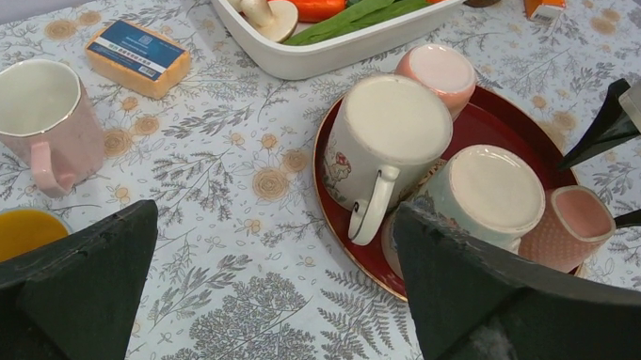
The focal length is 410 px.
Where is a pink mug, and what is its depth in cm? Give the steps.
Pixel: (37, 113)
Endpoints: (5, 69), (93, 173)
Size in pixels = sqrt((93 - 5)^2 + (173 - 69)^2) = 136 px
Actual size ≈ 12.3 cm
Distance from the camera = focal length * actual size / size in pixels = 410 * 12.3 / 136 = 37.1 cm
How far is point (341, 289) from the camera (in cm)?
39.2
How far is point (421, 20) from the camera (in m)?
0.517
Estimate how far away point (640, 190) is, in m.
0.483
